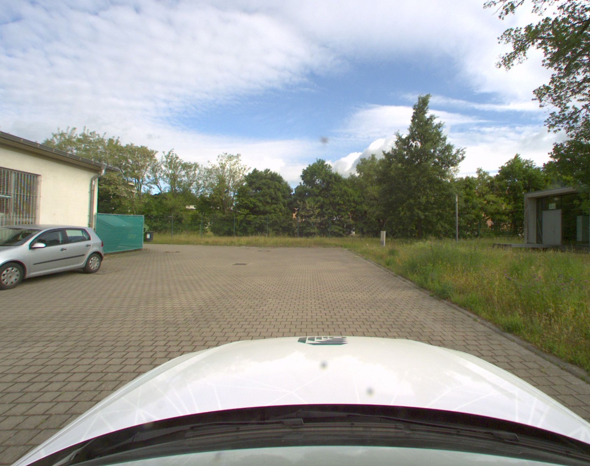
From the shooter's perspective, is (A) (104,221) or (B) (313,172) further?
(B) (313,172)

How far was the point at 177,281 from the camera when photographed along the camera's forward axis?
28.4ft

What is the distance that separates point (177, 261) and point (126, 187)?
108 feet

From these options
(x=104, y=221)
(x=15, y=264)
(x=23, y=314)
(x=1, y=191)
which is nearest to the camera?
(x=23, y=314)

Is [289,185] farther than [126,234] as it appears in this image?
Yes

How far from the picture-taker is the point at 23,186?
10.8 m

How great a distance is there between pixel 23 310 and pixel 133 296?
167cm

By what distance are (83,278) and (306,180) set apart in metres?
34.0

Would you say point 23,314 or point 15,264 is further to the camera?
point 15,264

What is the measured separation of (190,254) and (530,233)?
82.9 feet

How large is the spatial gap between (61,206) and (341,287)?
37.9 feet

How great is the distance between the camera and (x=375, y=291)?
6923 millimetres

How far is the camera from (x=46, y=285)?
7994 millimetres

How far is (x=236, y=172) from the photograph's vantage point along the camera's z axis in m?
40.1

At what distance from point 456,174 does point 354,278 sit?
39.3 m

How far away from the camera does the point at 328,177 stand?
41.5 m

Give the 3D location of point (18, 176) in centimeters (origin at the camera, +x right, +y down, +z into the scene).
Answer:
(-913, -187, 1062)

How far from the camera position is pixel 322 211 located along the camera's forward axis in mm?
40558

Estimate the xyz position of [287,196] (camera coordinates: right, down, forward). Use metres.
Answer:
(-0.81, -5.09, 42.22)

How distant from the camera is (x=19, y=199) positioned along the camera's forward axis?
10.7 metres

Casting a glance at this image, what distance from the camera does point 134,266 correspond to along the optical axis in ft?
38.9

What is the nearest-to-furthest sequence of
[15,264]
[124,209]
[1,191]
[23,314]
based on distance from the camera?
[23,314] → [15,264] → [1,191] → [124,209]

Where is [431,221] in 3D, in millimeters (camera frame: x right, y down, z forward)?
(11718, -989, 24490)
